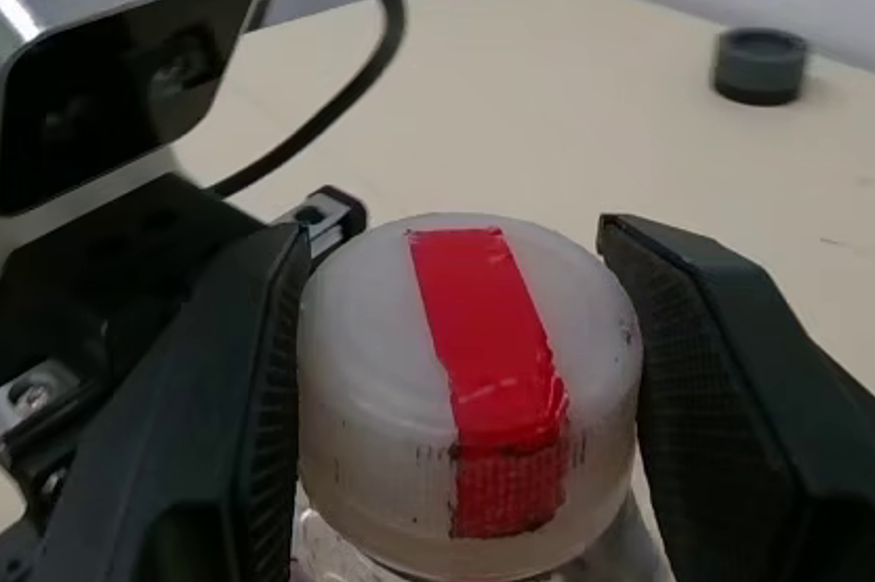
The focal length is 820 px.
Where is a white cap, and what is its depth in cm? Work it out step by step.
Pixel: (470, 345)
Edges: (301, 400), (634, 400)
Span in pixels = 634 − 301 = 333 px
Actual span ≈ 3.3 cm
Depth = focal length × actual span ÷ span in pixels = 820 × 3.3 ÷ 333 = 8.1 cm
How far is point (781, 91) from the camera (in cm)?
53.2
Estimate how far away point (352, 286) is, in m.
0.090
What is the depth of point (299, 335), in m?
0.087
